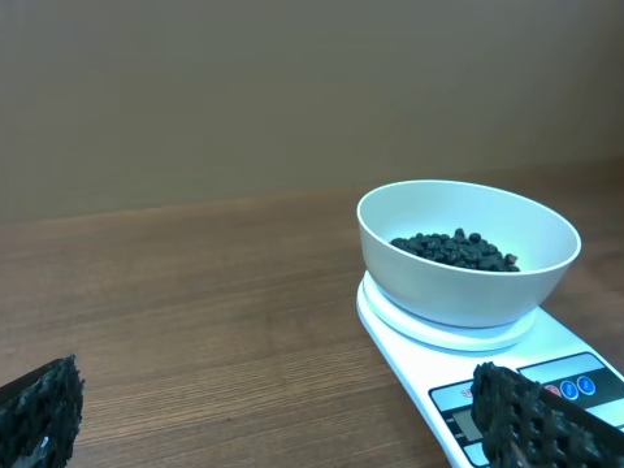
Q1. Say whether the arm needs to shift left or right to align with the bowl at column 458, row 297.
A1. right

Q2. Would the gripper have to move left or right to meet the small white scale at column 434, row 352?
A2. right

Q3. Along the approach axis only, how far from the fingertips to the bowl?
A3. 16.6 cm

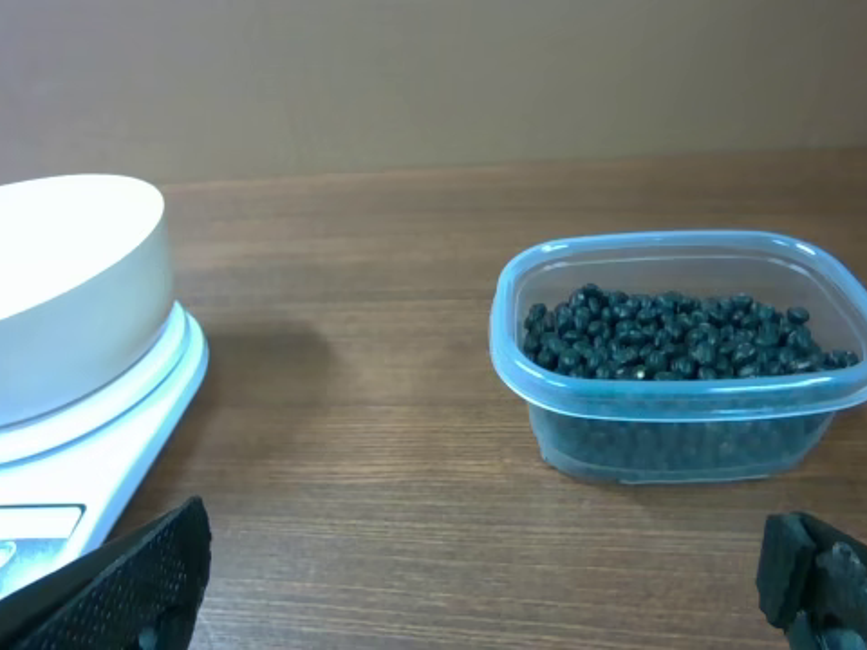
Q4. Say whether the arm needs to shift left or right to align with the small white scale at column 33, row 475.
A4. left

Q5. Would the gripper have to move left or right to meet the bowl at column 719, row 430?
A5. right

Q6. Along the approach axis only, how far from the fingertips to the bowl at column 719, row 430?
A6. 12.3 cm

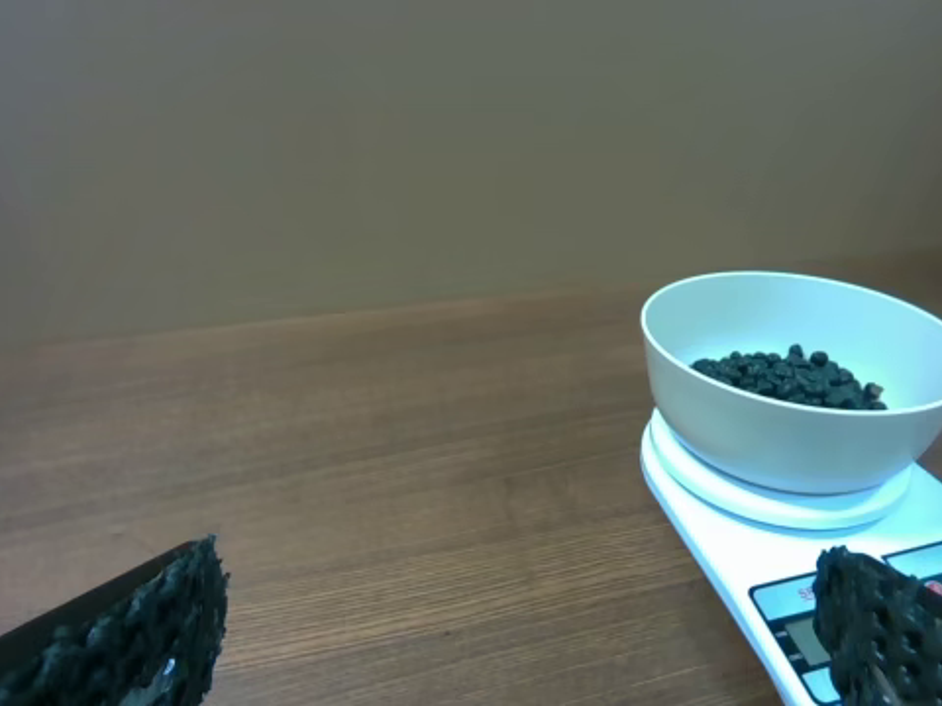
Q7. Say whether the arm needs to shift left or right to align with the bowl at column 793, row 448.
A7. right

Q8. Would the gripper have to move left or right to meet the small white scale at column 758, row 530?
A8. right

Q9. Along the approach axis only, how far from the fingertips to the small white scale?
A9. 17.3 cm

